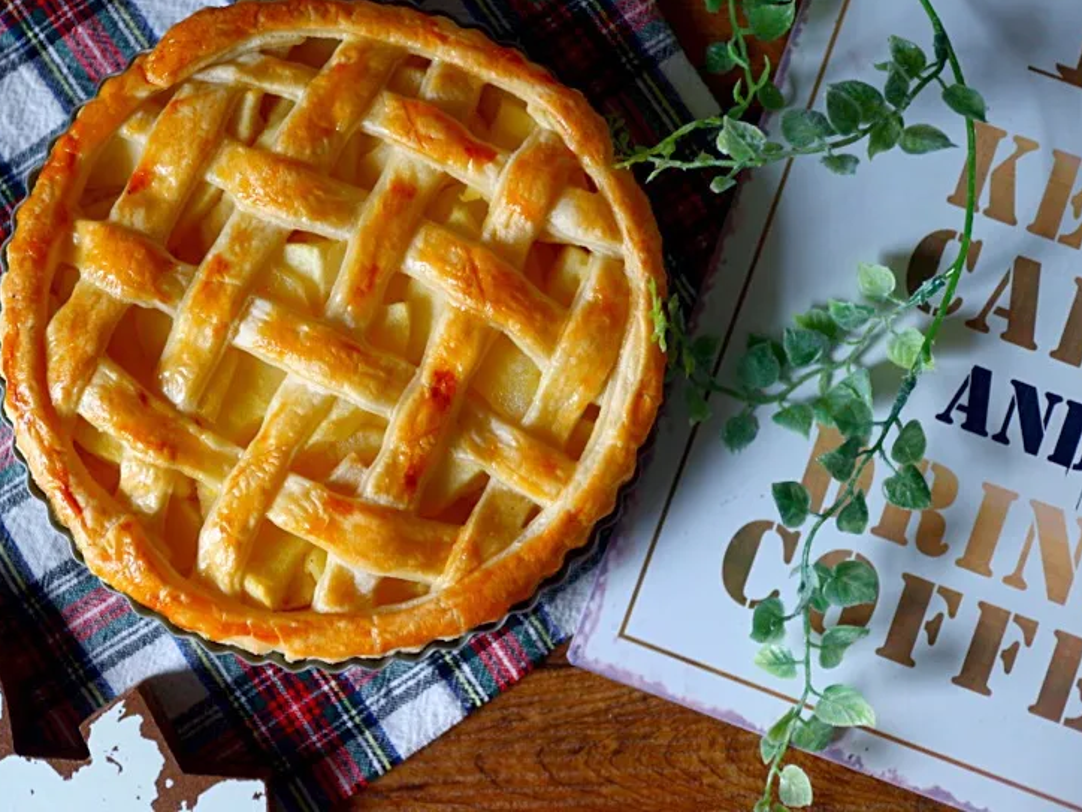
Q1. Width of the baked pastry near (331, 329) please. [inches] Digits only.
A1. 8.3

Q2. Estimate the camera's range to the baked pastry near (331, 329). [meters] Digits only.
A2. 0.598

